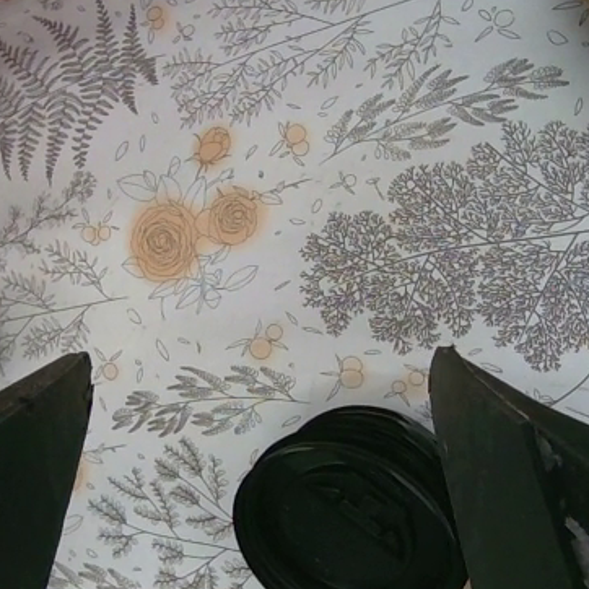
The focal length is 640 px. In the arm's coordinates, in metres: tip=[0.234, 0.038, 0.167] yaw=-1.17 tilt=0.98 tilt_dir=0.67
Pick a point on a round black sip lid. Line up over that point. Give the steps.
Round black sip lid: pixel (342, 514)
Where the gripper would land: (388, 344)
Offset right in the image ≈ -0.011 m
Offset up in the image ≈ -0.068 m
Image right, in the arm's axes = (cos(yaw), sin(yaw)) = (cos(-1.17), sin(-1.17)) = (0.390, -0.921)
Image up, in the arm's axes = (-sin(yaw), cos(yaw)) = (0.921, 0.390)
Move = offset right × image right + offset up × image up = -0.011 × (0.390, -0.921) + (-0.068) × (0.921, 0.390) = (-0.067, -0.016) m
Target = tip + move = (0.234, 0.038) + (-0.067, -0.016) = (0.167, 0.022) m
Length of the move = √((-0.067)² + (-0.016)²) = 0.069 m
Lined up before moving (within 0.02 m)? 0.069 ≥ 0.02, so no
